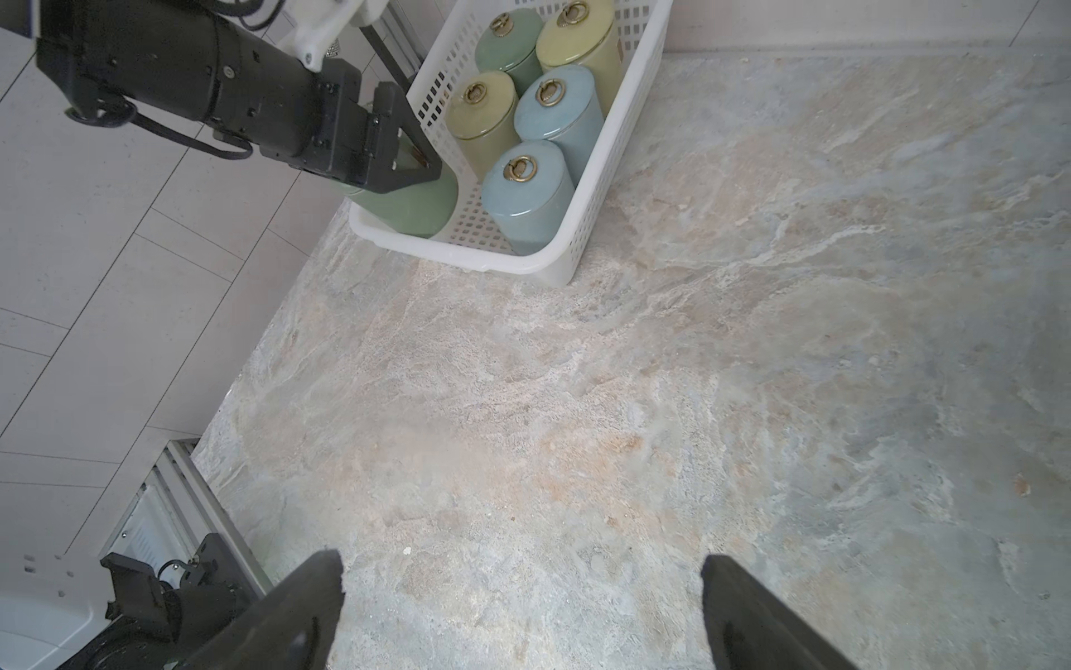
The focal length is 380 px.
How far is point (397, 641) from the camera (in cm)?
35.1
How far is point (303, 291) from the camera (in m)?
0.600
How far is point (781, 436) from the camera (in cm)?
27.7
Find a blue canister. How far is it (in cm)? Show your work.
Pixel: (526, 182)
Edges: (494, 220), (566, 170)
Apparent size = √((566 − 494)² + (220 − 170)²) = 88 px
Real size ≈ 7.4 cm
Depth = focal length × real size ÷ apparent size = 380 × 7.4 ÷ 88 = 32.0 cm
